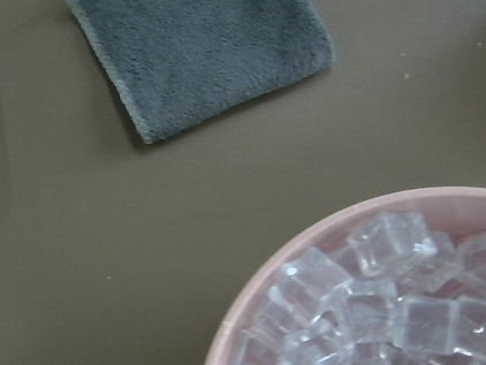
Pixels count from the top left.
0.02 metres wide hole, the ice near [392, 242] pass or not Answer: no
